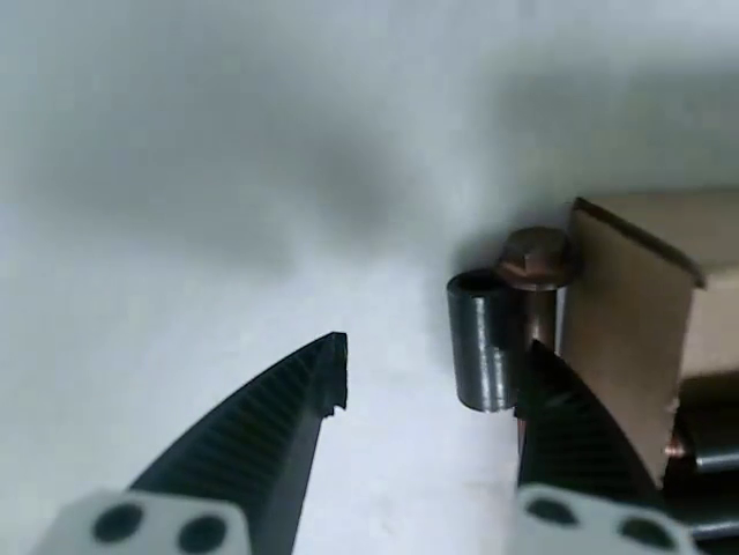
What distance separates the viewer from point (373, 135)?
0.129 meters

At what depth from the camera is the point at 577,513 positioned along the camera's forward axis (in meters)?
0.075

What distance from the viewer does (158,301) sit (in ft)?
0.468

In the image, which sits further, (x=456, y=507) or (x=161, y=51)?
(x=456, y=507)

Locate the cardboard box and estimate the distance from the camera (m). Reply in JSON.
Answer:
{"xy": [629, 313], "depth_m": 0.121}

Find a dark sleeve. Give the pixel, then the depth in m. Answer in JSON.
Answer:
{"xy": [484, 340], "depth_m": 0.137}

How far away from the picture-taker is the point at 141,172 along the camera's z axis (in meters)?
0.128

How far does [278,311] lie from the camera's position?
14.6 centimetres

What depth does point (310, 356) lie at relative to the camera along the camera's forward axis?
123mm

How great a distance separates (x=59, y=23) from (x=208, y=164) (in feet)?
0.141

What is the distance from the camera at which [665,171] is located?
138mm

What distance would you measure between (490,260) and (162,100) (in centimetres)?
9.2

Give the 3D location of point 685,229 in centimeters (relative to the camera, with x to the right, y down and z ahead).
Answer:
(6.7, -1.1, 11.4)

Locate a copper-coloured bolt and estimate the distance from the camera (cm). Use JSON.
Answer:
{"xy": [537, 258], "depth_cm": 13.0}

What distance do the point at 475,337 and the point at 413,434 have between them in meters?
0.046

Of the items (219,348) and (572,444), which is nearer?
(572,444)

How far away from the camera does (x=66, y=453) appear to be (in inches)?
6.25

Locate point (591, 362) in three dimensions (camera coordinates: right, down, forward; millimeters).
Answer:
(59, 23, 144)

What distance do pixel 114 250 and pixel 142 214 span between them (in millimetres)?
13

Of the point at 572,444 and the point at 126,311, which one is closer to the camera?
the point at 572,444
